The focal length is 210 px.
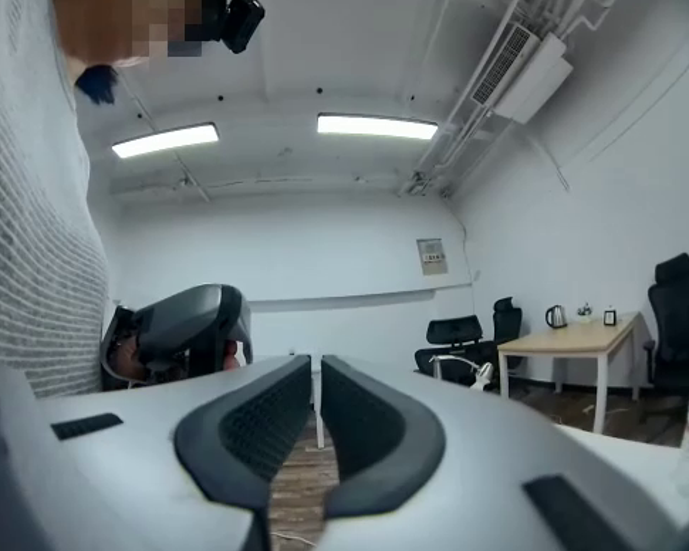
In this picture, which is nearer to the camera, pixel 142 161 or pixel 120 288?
pixel 142 161

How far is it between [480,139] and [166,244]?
483.4cm

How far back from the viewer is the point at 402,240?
319.3 cm

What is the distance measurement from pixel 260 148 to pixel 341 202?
55.18 inches

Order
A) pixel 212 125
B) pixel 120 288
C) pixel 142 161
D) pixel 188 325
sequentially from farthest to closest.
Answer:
1. pixel 120 288
2. pixel 142 161
3. pixel 212 125
4. pixel 188 325

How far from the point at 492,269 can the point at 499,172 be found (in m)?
1.325

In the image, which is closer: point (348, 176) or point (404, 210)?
point (348, 176)

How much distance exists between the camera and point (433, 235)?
10.873ft

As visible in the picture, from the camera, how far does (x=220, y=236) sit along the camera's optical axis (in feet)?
8.826

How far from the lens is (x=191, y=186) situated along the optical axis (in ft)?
7.966

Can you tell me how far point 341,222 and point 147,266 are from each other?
3.051 meters

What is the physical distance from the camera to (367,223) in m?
3.136

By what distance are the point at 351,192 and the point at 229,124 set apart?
1.982 m

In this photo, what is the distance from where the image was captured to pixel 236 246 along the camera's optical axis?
271.6 cm

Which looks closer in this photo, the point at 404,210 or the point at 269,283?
the point at 269,283

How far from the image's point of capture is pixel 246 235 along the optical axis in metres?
2.765

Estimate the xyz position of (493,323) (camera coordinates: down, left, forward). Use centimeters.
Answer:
(64.8, -197.6, 261.7)

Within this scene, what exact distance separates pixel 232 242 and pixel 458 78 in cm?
351.5

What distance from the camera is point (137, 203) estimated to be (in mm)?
2456

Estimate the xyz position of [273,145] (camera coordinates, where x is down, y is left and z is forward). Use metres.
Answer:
(-1.627, 0.852, 2.281)

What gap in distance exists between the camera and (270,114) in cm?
187.5

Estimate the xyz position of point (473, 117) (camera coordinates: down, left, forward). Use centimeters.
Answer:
(-172.1, -153.6, 191.7)

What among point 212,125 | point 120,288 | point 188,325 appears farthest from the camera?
point 120,288
